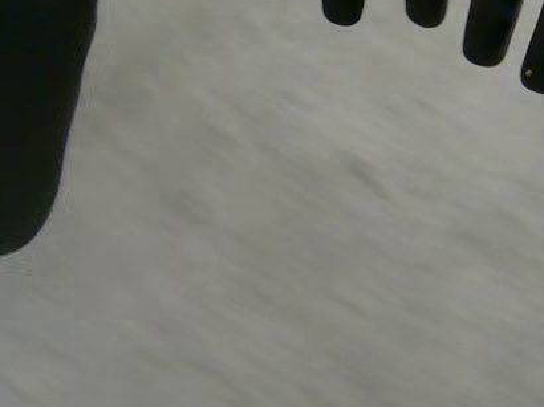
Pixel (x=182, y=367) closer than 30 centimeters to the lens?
no
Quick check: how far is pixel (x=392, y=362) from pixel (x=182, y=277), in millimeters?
242 millimeters
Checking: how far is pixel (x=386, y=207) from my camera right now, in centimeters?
59.3 centimeters
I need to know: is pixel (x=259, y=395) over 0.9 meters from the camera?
no
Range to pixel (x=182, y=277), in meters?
0.576 meters
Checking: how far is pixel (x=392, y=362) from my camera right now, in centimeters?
54.3 centimeters
